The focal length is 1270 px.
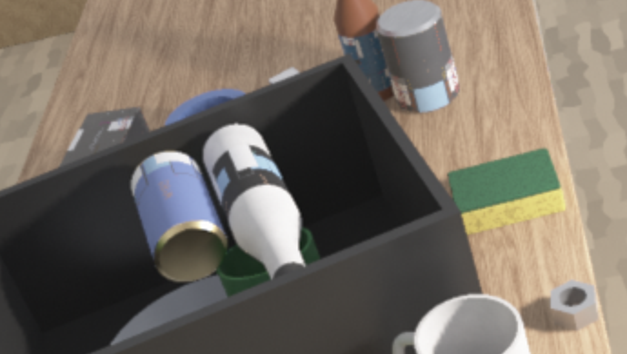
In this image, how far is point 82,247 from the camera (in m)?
1.258

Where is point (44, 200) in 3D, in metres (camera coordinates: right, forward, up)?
(-0.258, 1.219, -0.023)

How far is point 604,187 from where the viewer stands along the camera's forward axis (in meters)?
2.429

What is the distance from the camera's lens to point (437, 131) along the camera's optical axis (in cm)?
139.7

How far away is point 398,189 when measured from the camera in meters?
1.197

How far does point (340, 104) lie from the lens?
125.5cm

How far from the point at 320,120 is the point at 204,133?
11.7cm

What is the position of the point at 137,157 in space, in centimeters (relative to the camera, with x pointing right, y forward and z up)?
(-17.0, 122.3, 1.9)

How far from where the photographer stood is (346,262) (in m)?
0.988

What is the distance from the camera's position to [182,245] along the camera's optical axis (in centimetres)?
110.6

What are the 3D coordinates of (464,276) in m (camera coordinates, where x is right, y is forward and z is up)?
(0.123, 1.029, -0.081)

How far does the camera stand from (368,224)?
129.2cm

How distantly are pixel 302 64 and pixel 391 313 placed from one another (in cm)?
62.9

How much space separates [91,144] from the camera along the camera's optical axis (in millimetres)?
1417
